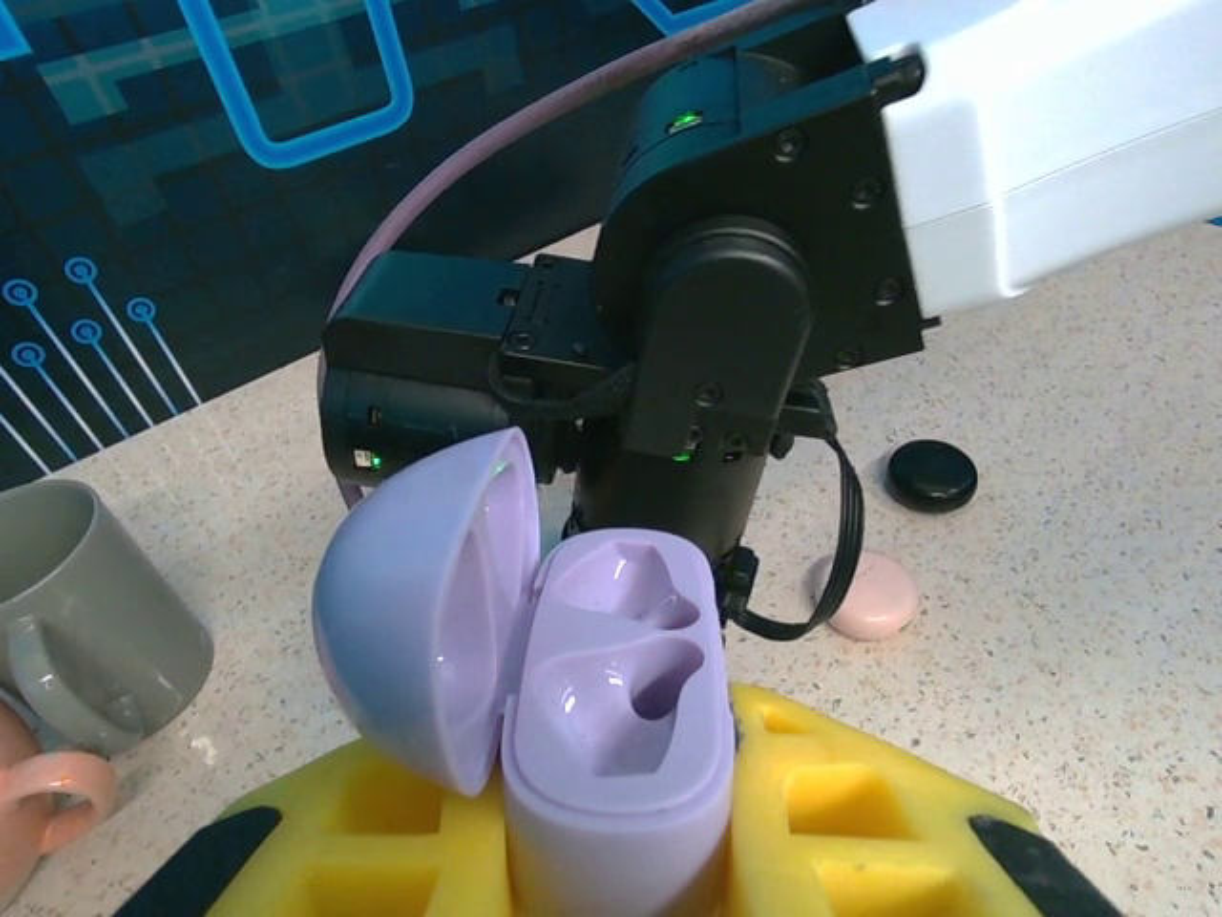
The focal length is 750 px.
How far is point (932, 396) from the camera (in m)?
0.490
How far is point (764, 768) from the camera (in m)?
0.067
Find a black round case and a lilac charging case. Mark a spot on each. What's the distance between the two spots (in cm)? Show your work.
Black round case: at (934, 474), depth ≈ 41.6 cm
Lilac charging case: at (621, 717), depth ≈ 6.9 cm
Gap in the image plane ≈ 18.1 cm
Depth gap = 41.6 − 6.9 = 34.7 cm
Total distance = √(gap in the image plane² + depth gap²) = √(18.1² + 34.7²) = 39.1 cm
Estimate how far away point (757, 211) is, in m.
0.143
